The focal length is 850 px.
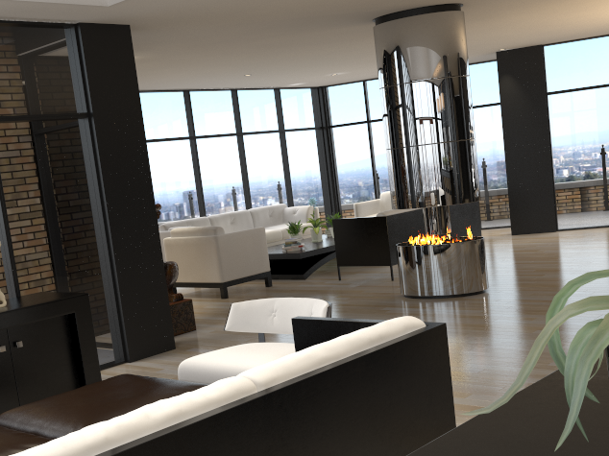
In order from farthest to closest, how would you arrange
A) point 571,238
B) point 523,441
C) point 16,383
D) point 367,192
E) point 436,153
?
point 367,192 → point 571,238 → point 436,153 → point 16,383 → point 523,441

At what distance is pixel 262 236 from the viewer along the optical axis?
34.0 feet

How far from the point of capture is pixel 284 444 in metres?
2.67

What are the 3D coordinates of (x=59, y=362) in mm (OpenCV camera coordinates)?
(-1682, 921, 5751)

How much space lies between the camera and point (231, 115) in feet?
44.1

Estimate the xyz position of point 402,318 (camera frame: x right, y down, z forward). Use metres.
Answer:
(0.39, 0.36, 3.35)

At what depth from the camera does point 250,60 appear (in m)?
10.2

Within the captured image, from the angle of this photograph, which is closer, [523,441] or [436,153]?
[523,441]

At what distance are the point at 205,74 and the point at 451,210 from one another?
11.9 ft

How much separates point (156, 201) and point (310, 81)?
3326 millimetres

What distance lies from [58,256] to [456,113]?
3.86 m

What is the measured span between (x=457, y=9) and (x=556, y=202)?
18.1 feet

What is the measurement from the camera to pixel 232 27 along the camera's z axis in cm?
781

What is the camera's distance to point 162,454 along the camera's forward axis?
231 centimetres

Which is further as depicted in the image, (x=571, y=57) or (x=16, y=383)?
(x=571, y=57)

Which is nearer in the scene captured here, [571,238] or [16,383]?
[16,383]

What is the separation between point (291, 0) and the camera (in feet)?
22.6

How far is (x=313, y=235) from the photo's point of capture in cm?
1178

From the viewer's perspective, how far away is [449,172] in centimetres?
805

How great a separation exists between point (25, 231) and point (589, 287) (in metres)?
5.00

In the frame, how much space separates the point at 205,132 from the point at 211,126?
0.17 meters

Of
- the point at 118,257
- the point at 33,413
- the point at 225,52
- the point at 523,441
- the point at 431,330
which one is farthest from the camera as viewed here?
the point at 225,52

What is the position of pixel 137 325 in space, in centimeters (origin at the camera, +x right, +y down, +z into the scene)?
(-138, 81, 698)
